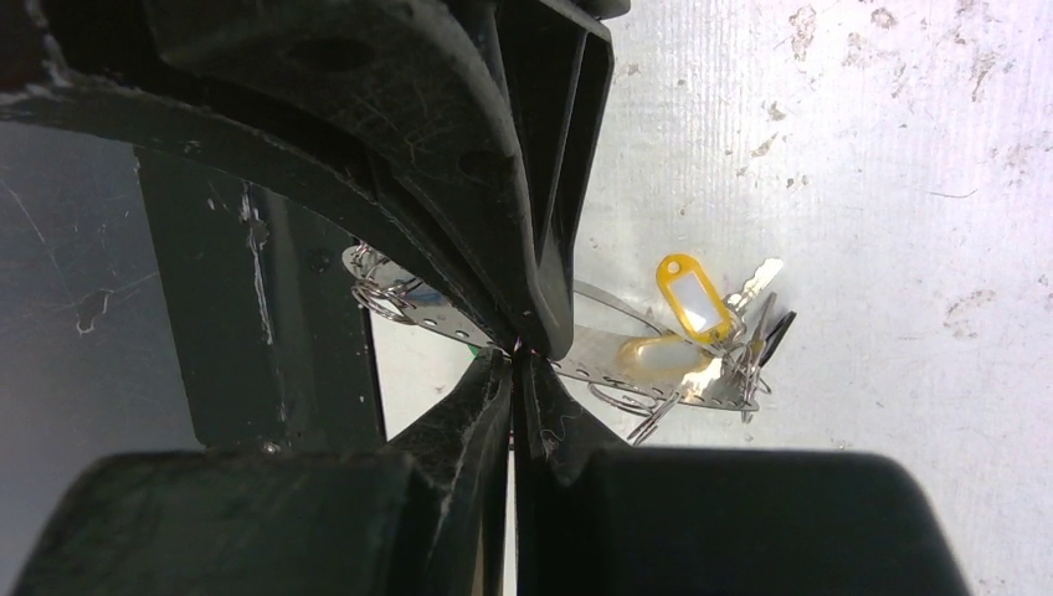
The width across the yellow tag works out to 0.023 metres.
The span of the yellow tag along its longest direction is 0.052 metres.
